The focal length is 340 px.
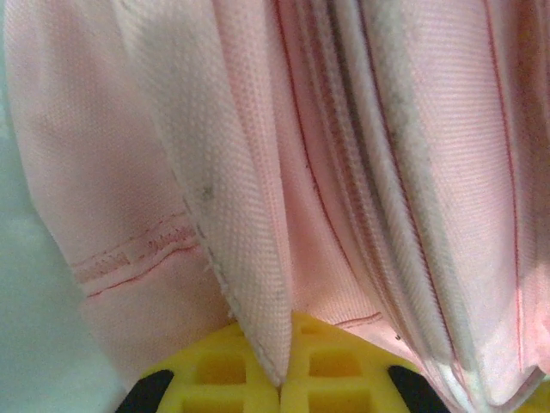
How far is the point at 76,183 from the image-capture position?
0.264ft

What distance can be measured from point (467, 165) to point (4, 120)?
108 mm

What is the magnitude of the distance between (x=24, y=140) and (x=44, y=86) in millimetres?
13

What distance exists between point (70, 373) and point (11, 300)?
2.6 centimetres

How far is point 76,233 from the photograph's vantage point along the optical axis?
0.273ft

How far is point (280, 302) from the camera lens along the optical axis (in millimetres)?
64

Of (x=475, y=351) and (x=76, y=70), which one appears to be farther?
(x=475, y=351)

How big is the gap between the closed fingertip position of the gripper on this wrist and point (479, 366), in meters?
0.059

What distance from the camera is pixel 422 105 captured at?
2.68 inches

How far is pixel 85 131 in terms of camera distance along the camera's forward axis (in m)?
0.076

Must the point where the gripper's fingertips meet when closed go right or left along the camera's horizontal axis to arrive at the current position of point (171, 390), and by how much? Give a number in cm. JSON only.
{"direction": "left", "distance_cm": 1.9}

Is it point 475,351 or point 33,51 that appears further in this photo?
point 475,351

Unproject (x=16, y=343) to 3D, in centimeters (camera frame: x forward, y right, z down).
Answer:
(8.3, -6.5, 3.4)

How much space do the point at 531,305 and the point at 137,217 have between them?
0.117 meters

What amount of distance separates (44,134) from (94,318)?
4.6 cm

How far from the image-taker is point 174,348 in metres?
0.088

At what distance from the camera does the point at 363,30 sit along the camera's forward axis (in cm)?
6.1

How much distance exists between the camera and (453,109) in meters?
0.073

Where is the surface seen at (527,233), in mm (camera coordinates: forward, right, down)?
(96, 72, 8)

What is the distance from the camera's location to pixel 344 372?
71 mm

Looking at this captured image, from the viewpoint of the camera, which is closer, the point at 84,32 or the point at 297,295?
the point at 84,32

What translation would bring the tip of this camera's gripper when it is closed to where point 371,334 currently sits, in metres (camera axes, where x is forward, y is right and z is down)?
(0.004, 0.026, 0.002)

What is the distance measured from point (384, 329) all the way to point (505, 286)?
37mm

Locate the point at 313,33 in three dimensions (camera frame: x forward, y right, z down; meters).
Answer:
(0.064, 0.007, -0.033)
